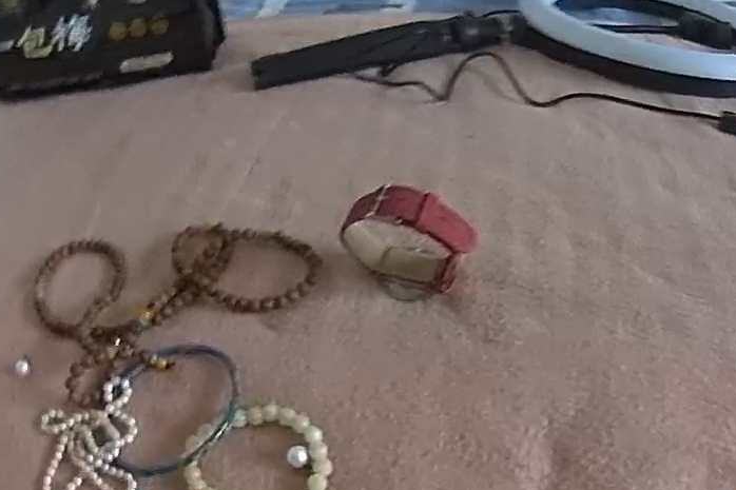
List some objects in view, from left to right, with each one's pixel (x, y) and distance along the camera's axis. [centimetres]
1. brown wooden bead bracelet: [200, 255]; 33.1 cm
2. red watch: [406, 236]; 34.9 cm

